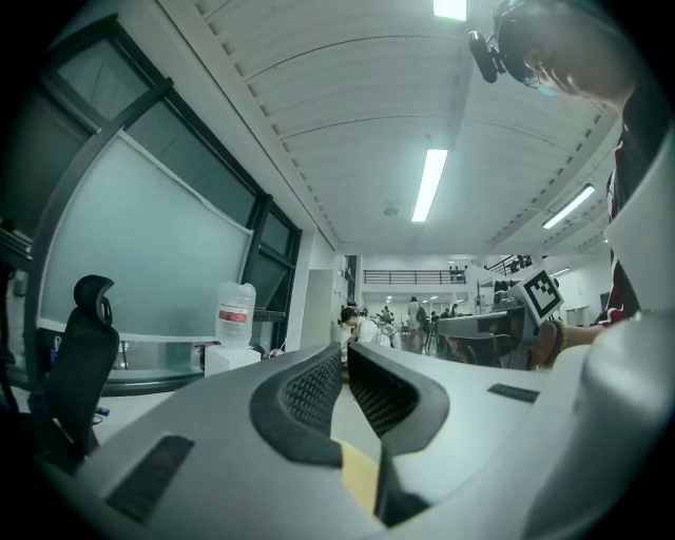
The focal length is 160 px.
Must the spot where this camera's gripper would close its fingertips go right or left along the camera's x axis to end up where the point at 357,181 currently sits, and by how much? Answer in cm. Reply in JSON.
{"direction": "right", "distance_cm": 22.8}

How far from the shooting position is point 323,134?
1361 millimetres

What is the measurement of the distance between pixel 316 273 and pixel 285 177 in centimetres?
139.3

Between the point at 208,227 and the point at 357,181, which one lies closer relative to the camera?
the point at 208,227

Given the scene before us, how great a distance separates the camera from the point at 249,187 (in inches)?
64.95

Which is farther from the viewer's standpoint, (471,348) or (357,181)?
(357,181)

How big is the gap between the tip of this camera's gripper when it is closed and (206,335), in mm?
1704

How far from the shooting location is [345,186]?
2.085 meters

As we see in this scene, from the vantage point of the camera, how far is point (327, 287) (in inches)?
90.09

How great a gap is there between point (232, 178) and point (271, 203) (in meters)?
0.568

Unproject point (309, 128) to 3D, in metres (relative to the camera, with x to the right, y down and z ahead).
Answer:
(-0.298, -1.384, 1.290)

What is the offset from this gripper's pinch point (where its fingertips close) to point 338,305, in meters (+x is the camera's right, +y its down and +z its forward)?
(-0.029, 0.571, 2.401)

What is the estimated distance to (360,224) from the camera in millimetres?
2976

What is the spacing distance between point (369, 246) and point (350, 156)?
2.262m

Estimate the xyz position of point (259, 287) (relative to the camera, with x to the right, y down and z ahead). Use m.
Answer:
(-1.060, 0.281, 1.999)

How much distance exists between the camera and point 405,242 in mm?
3451

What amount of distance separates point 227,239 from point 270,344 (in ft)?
5.335

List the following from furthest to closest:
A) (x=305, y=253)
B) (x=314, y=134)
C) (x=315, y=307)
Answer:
(x=305, y=253) → (x=315, y=307) → (x=314, y=134)

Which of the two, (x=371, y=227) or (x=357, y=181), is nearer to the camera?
(x=357, y=181)

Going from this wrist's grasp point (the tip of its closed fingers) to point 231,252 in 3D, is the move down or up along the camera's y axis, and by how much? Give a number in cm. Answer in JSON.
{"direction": "up", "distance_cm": 19.5}

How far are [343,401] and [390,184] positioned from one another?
291.9 cm

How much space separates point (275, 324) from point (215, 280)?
1239 millimetres

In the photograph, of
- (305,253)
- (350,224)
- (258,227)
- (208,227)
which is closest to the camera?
(208,227)

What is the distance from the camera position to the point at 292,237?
104.86 inches

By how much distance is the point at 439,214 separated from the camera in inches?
92.99

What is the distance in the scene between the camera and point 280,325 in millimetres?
2231

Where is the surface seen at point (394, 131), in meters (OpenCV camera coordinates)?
(0.544, -1.325, 1.242)
